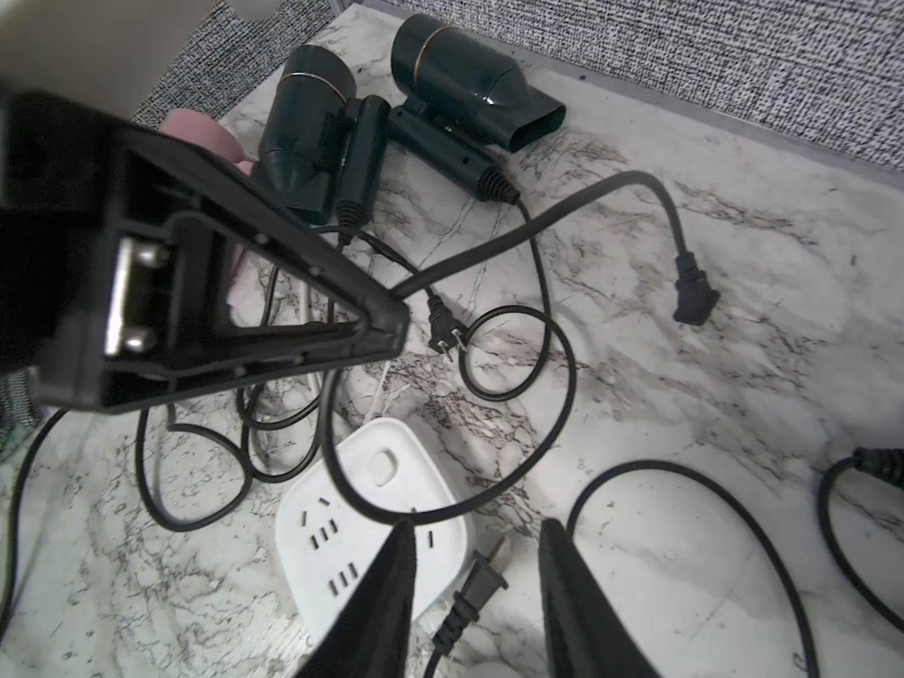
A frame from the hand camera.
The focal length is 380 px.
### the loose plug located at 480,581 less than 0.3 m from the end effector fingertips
yes

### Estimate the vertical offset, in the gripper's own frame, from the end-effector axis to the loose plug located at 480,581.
0.108 m down

